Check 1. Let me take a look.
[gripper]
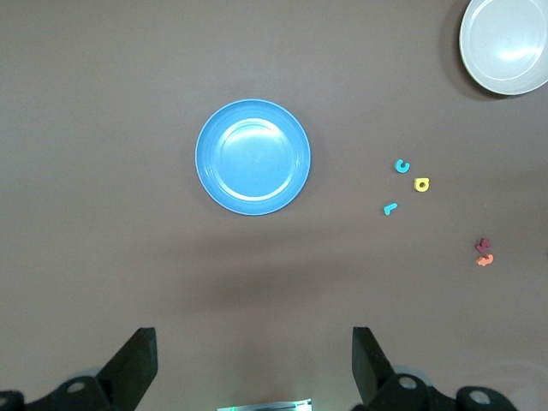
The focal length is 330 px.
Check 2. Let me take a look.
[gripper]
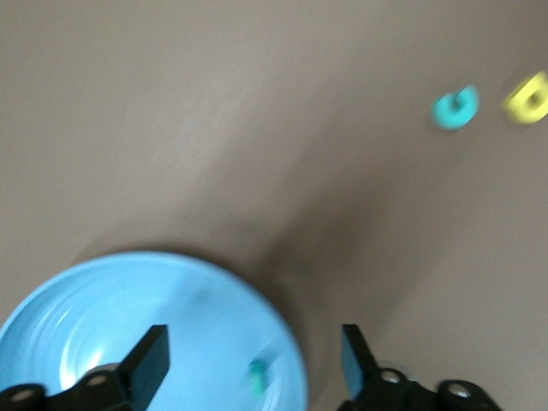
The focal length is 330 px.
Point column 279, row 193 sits 218 mm from the camera.
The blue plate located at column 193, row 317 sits 220 mm from the camera.
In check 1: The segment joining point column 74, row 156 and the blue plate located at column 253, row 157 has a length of 315 mm.
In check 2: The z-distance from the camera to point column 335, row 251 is 226 mm.
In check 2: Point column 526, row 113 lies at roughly 218 mm from the camera.
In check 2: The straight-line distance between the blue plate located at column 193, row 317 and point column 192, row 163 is 101 mm.
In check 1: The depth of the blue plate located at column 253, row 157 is 588 mm.
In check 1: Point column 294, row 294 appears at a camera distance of 641 mm.
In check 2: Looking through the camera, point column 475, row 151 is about 223 mm away.
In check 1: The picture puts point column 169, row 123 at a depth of 576 mm.
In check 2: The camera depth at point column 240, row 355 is 227 mm.
